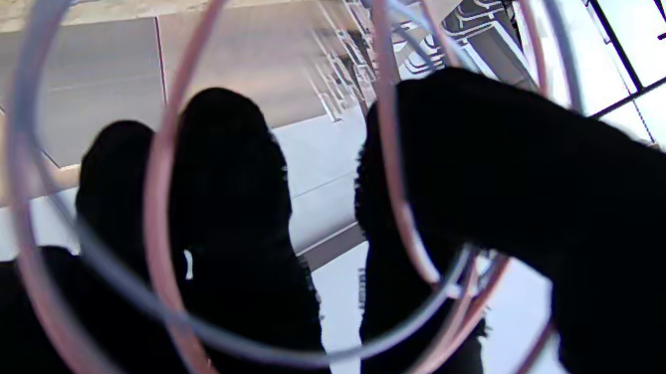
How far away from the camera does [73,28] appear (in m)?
0.467

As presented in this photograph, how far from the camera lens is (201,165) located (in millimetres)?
86

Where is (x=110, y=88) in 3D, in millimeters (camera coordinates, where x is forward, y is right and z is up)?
(494, -212, 94)

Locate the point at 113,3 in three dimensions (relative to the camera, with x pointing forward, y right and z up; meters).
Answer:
(0.432, -0.183, 0.154)

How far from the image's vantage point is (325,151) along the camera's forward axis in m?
0.699

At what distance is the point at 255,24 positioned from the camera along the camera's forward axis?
66.8cm

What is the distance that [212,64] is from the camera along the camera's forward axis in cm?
59.8

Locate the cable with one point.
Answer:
[160,208]

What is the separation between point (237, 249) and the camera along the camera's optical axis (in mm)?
90

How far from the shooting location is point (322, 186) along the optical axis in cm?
67.7

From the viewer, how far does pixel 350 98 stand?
77.4 cm

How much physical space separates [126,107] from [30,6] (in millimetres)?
138
